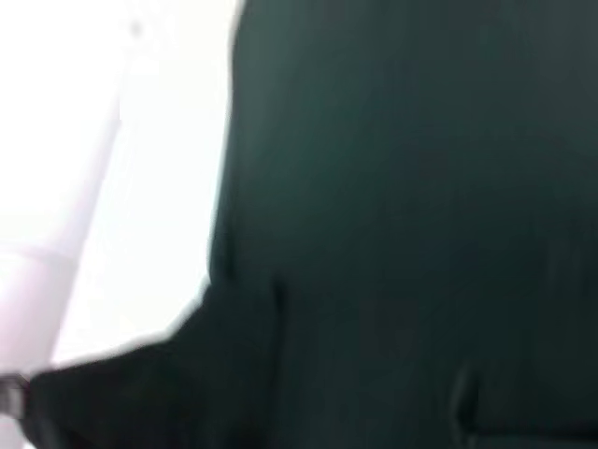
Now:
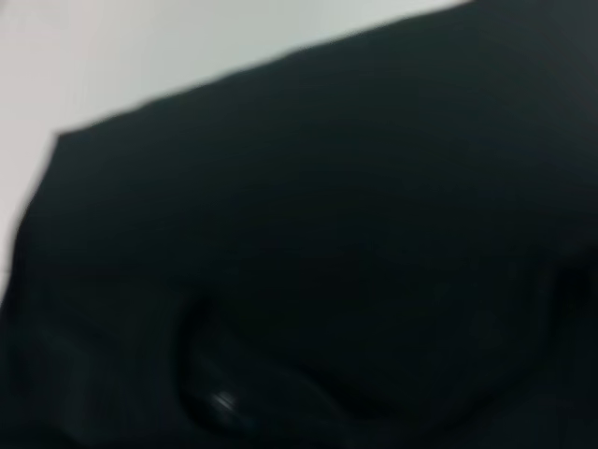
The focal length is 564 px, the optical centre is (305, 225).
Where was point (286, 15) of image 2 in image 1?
out of view
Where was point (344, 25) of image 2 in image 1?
out of view
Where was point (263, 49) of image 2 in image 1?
out of view
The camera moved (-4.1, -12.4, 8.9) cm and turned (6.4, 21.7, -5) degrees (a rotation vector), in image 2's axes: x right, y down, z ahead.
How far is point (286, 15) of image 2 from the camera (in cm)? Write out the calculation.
In image 1: out of view, so can't triangulate
Estimated depth ≈ 55.4 cm
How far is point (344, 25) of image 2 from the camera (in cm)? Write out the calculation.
In image 1: out of view, so can't triangulate
Estimated depth ≈ 50.0 cm
